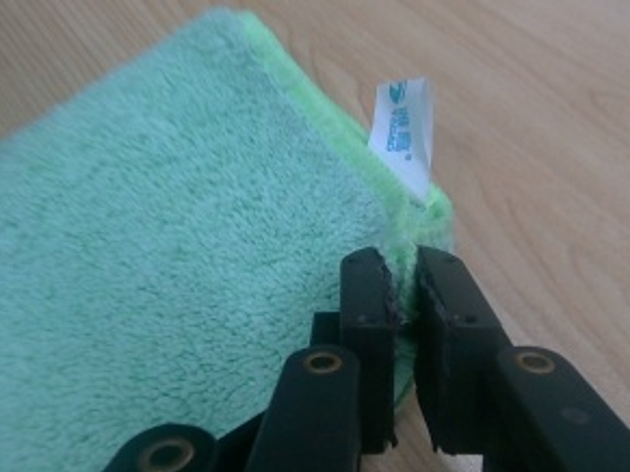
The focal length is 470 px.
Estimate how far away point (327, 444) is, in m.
0.05
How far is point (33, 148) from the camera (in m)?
0.14
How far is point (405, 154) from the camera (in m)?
0.12
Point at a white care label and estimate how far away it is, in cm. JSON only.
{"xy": [403, 113], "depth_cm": 12.8}
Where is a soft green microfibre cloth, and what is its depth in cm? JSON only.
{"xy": [120, 258], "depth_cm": 10.6}
